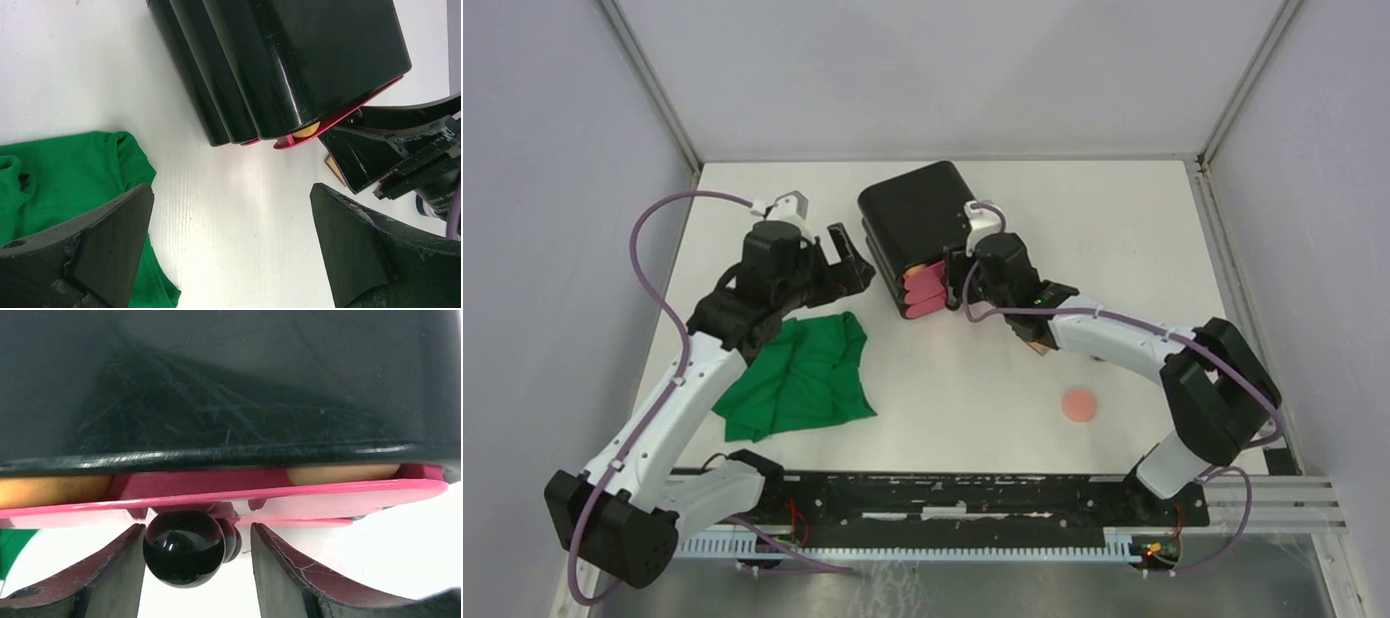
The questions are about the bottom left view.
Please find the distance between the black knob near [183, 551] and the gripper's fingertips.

The fingertips are 3.4 centimetres from the black knob near [183, 551].

